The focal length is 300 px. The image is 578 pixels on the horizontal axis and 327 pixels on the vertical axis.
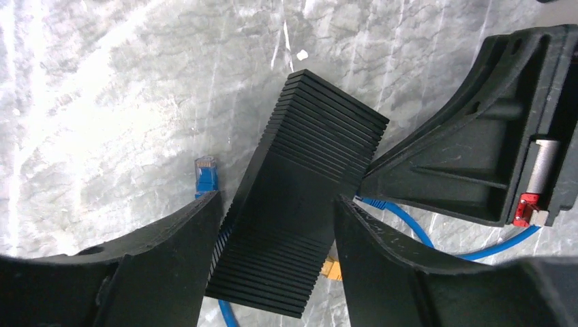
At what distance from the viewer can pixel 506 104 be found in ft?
0.479

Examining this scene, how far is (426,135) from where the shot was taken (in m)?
0.170

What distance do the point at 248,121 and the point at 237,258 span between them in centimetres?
8.4

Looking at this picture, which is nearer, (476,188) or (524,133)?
(524,133)

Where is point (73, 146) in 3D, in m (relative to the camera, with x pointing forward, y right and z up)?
(0.164, -0.121, 0.010)

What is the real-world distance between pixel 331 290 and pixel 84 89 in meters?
0.210

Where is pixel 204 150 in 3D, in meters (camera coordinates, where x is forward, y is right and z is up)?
(0.184, -0.052, 0.009)

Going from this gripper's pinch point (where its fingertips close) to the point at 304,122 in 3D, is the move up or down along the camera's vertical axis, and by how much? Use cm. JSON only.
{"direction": "up", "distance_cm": 4.2}

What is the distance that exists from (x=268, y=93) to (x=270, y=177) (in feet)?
0.189

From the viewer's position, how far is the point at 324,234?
0.596 feet

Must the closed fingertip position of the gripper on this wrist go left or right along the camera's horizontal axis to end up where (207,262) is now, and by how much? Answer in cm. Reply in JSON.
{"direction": "left", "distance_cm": 2.9}

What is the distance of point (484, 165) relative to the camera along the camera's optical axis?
16.5cm

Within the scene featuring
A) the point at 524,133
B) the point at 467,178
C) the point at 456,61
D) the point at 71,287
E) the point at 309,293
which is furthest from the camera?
the point at 456,61

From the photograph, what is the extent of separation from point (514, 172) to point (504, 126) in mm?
25

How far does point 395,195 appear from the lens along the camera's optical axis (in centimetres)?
18.4

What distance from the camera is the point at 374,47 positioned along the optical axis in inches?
8.09

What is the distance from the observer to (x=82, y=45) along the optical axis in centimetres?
15.8

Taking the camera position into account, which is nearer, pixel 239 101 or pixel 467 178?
pixel 467 178

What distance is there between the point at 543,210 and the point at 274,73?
0.544ft

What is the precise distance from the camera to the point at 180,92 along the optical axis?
0.575ft

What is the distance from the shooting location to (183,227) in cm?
9.8

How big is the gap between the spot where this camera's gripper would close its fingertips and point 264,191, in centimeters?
2.0

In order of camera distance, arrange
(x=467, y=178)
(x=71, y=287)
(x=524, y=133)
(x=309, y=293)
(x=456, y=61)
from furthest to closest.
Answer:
(x=456, y=61), (x=309, y=293), (x=467, y=178), (x=524, y=133), (x=71, y=287)

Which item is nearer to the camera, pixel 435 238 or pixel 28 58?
pixel 28 58

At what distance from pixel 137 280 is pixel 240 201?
101 millimetres

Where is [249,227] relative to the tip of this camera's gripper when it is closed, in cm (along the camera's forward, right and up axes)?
(1.8, -1.6, -1.8)

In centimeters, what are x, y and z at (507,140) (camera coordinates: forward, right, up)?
(15.4, 11.6, 1.3)
